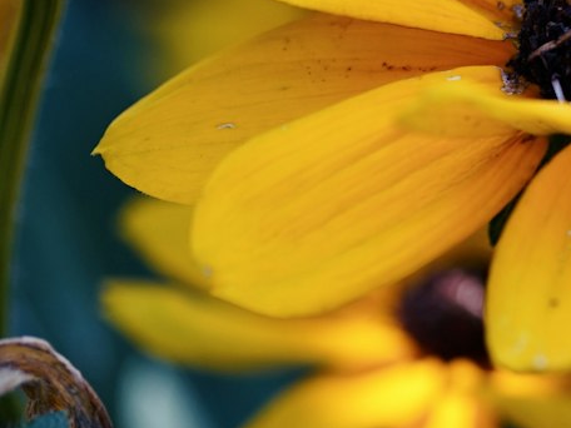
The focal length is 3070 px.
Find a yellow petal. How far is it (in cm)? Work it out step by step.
Location: (263, 94)
Endpoints: (103, 157), (495, 45)
Size in pixels = √((495 − 103)² + (157 − 45)²) = 408 px
Physical size ≈ 3.1 cm
Depth = focal length × physical size ÷ size in pixels = 3070 × 3.1 ÷ 408 = 23.3 cm
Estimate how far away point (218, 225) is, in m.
0.219
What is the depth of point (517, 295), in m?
0.218
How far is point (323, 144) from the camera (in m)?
0.222
